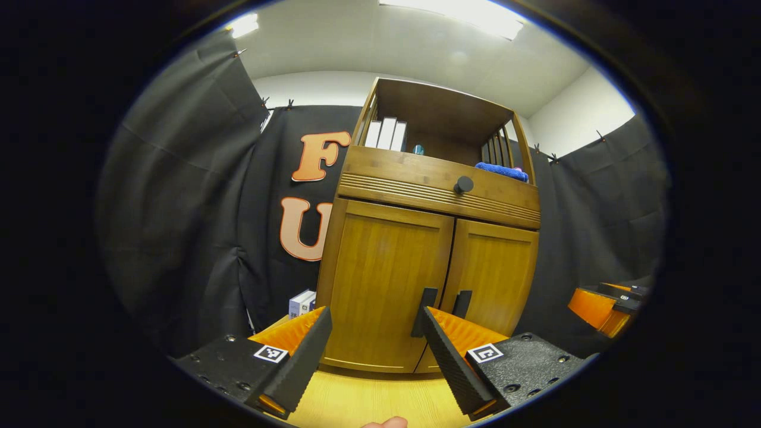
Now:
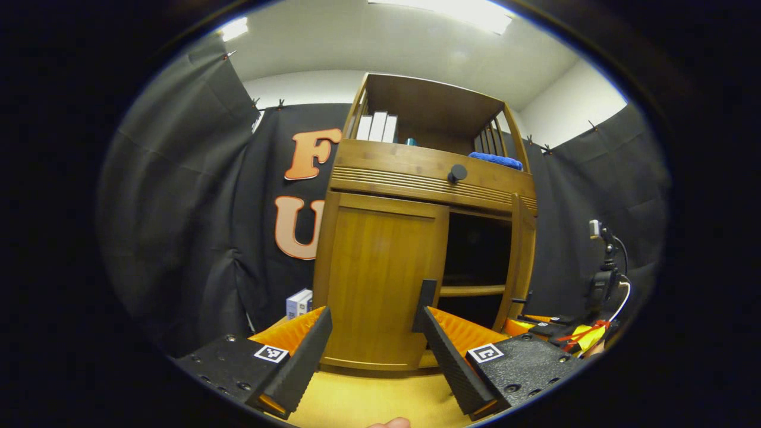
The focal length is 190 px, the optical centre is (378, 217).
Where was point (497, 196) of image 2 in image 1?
[501, 208]
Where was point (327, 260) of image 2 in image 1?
[332, 264]
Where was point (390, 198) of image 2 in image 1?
[396, 207]
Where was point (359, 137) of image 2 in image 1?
[368, 143]
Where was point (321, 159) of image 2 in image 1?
[328, 162]
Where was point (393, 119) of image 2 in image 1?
[402, 126]
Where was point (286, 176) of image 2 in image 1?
[293, 177]
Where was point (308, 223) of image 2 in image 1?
[313, 225]
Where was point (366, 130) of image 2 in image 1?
[375, 137]
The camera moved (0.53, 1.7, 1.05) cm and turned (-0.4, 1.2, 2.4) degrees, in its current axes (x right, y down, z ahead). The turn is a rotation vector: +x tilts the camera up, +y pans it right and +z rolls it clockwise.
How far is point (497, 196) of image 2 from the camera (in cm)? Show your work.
Same point in image 1: (501, 208)
Lens distortion: too large to triangulate
Estimated depth ≈ 41.6 cm
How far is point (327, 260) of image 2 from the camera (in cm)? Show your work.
Same point in image 1: (332, 264)
Lens distortion: too large to triangulate
Estimated depth ≈ 39.4 cm
